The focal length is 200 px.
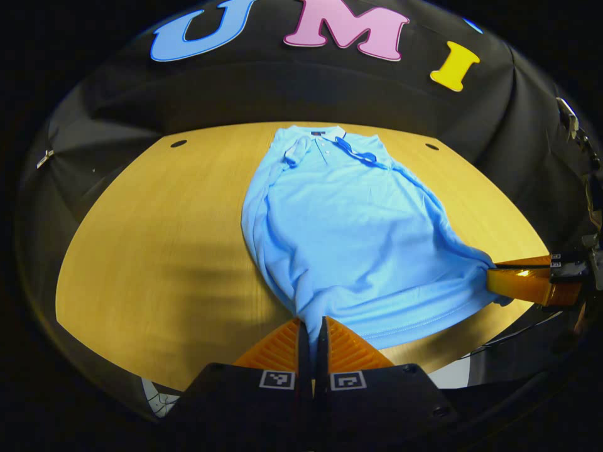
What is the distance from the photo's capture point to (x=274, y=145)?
1.370ft

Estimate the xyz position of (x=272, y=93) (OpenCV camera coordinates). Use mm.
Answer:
(-94, -443, 469)

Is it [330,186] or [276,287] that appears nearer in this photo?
[276,287]

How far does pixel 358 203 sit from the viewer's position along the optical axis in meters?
0.290

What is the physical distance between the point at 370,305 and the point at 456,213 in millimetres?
286

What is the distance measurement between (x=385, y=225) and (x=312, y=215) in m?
0.102

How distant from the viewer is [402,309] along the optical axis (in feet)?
0.521

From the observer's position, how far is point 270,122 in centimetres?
57.0

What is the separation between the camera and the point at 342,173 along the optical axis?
34.7cm

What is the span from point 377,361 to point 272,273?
0.462 ft

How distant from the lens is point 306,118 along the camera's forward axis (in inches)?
22.43

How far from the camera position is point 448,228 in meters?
0.241

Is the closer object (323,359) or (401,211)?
(323,359)

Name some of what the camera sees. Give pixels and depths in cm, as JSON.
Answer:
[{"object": "shirt", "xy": [348, 233], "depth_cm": 24.8}, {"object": "wooden table", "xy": [159, 250], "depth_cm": 21.8}]

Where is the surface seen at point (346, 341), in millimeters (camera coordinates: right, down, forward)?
(25, 76, 97)

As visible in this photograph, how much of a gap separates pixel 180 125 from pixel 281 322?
71.0cm

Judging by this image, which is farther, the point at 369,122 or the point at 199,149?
the point at 369,122

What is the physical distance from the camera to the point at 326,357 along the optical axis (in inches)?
3.19
